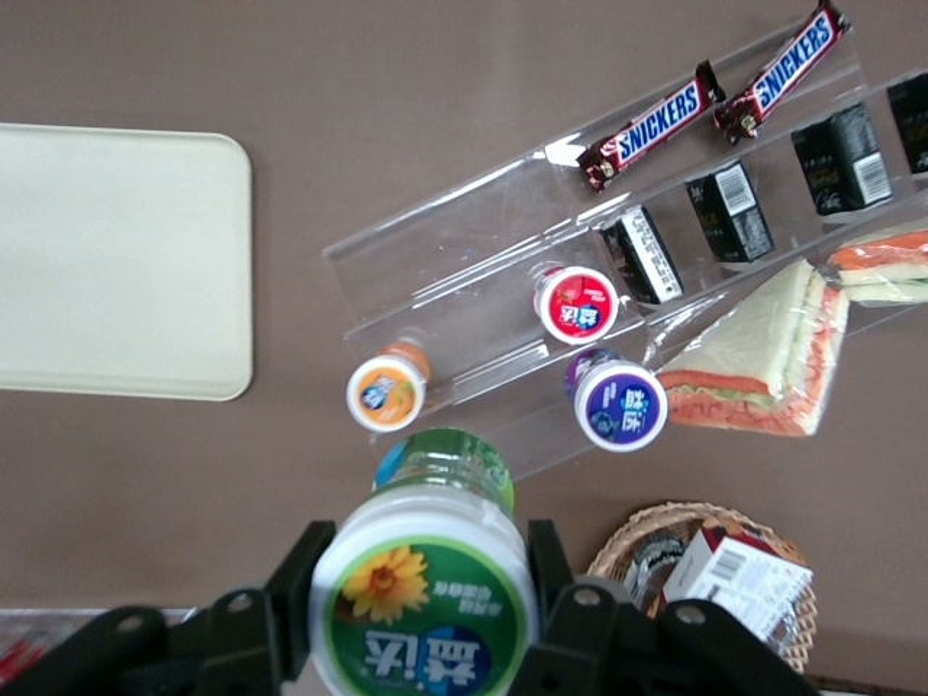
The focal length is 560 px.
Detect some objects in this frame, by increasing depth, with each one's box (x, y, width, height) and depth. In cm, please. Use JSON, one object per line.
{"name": "small white round container", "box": [309, 429, 229, 267], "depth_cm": 12.7}
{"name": "wrapped sandwich", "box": [658, 260, 190, 176], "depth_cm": 32.4}
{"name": "small white round container", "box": [566, 349, 102, 103], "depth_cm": 34.3}
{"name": "wrapped sandwich", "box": [831, 219, 97, 85], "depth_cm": 38.2}
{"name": "small white round container", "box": [534, 265, 87, 80], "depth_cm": 40.1}
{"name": "small white round container", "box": [347, 344, 82, 88], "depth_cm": 40.7}
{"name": "black small box", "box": [792, 104, 100, 112], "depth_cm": 40.9}
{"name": "black small box", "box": [686, 161, 88, 103], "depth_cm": 41.4}
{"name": "black small box", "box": [599, 206, 84, 98], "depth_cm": 42.0}
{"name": "white box with barcode", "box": [663, 531, 149, 110], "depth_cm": 46.3}
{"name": "chocolate bar", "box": [713, 0, 138, 144], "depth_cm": 49.6}
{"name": "chocolate bar", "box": [577, 61, 148, 130], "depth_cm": 50.5}
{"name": "wicker basket", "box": [587, 503, 231, 170], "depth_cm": 55.5}
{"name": "clear plastic tray", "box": [325, 32, 600, 445], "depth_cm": 56.2}
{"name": "white rectangular tray", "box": [0, 125, 252, 275], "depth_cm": 56.6}

